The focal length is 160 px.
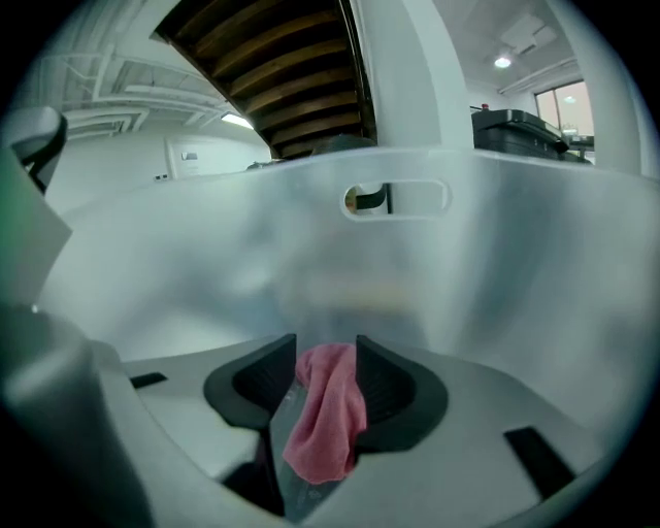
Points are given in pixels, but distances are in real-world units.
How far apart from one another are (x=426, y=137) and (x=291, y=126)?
192.2 centimetres

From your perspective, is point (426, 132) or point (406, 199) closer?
point (426, 132)

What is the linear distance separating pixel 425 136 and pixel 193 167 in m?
3.07

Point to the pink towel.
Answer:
(328, 419)

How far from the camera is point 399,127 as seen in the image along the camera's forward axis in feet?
2.04

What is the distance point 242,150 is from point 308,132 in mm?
2214

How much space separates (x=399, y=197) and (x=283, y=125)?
1691 mm

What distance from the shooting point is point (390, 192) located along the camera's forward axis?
3.892 ft

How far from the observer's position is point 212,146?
209.2 centimetres

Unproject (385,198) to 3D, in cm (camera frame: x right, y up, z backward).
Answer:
(41.4, 44.0, -103.7)

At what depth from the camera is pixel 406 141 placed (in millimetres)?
565

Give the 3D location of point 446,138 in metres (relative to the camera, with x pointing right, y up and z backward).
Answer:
(0.290, 0.296, -0.268)

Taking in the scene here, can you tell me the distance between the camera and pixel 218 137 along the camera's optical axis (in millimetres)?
2144

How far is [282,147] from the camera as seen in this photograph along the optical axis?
6.232ft

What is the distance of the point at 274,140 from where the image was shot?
1715 mm

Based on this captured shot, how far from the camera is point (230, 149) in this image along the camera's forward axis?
248.5 cm
